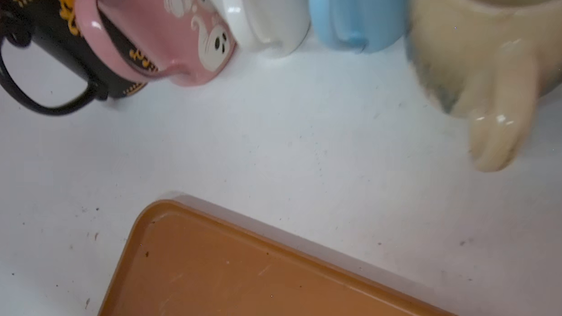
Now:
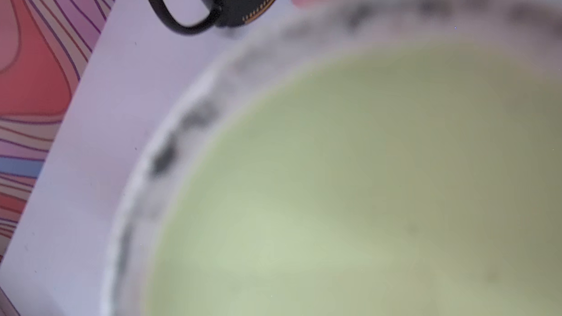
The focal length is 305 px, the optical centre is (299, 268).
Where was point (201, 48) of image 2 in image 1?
[86, 118]
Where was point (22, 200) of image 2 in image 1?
out of view
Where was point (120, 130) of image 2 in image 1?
[7, 203]
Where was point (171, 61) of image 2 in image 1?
[57, 130]
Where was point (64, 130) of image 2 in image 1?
out of view
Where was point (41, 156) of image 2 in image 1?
out of view
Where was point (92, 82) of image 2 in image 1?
out of view
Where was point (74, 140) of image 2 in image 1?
out of view
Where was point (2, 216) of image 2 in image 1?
out of view
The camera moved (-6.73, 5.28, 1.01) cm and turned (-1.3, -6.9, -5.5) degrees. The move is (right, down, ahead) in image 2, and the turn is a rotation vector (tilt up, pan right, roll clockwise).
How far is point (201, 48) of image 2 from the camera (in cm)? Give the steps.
Match in image 1: (86, 118)
Lens distortion: small, but non-square pixels can throw off triangulation
Depth ≈ 35.8 cm
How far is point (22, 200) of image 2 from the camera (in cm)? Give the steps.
Match in image 1: out of view, so can't triangulate
Depth ≈ 50.9 cm
